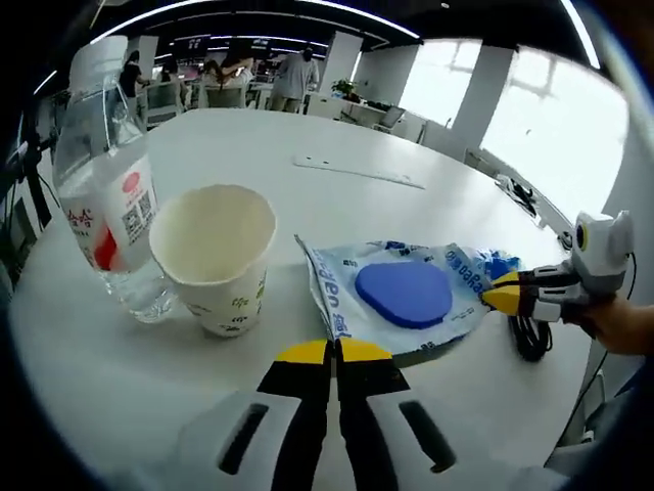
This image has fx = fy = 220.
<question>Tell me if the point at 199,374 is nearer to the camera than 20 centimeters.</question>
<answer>Yes</answer>
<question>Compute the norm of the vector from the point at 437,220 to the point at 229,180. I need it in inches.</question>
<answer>13.4 inches</answer>
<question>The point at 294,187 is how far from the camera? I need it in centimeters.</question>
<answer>30.0 centimeters</answer>
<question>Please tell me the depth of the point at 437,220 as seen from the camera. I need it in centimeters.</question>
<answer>34.4 centimeters</answer>
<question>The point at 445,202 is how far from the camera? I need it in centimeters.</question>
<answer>42.5 centimeters</answer>
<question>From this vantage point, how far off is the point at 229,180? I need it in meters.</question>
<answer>0.275 meters</answer>
